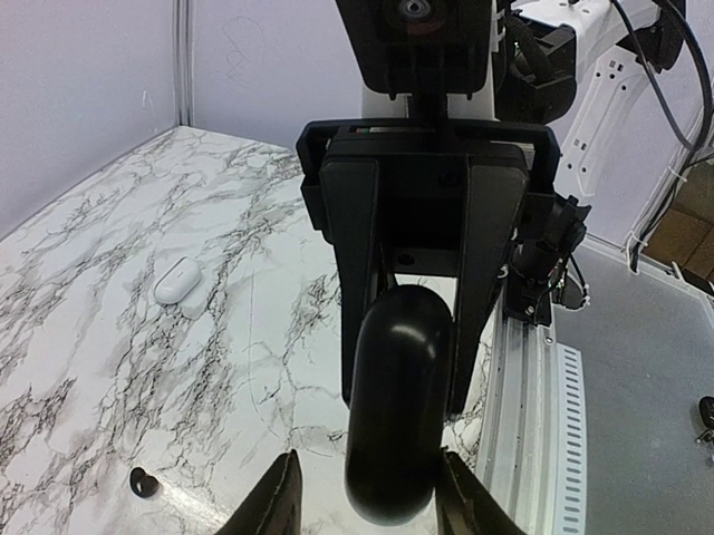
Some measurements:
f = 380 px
> How far to the left or right of where the gripper is pointing is the charging case @ [396, 412]?
0.007 metres to the right.
> How far should the fingers shift up or down, in the wrist frame, to be in line with the charging case @ [396, 412]?
0.023 metres up.
